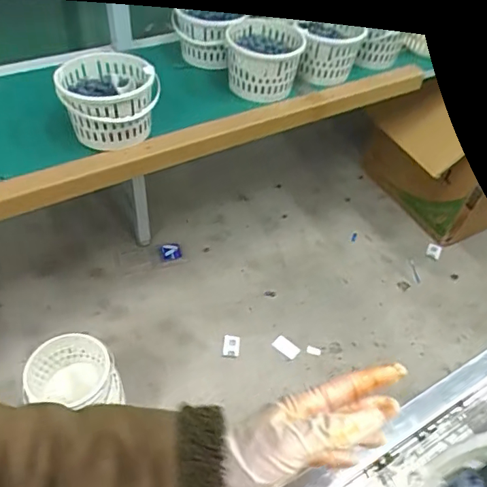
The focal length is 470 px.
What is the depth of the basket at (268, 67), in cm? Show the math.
Opposite edges: (263, 18), (263, 104)
Physical size ≈ 20.5 cm
Size in pixels = 104 - 18 = 86 px
Distance from the camera = focal length × physical size / size in pixels = 470 × 20.5 / 86 = 112.0 cm
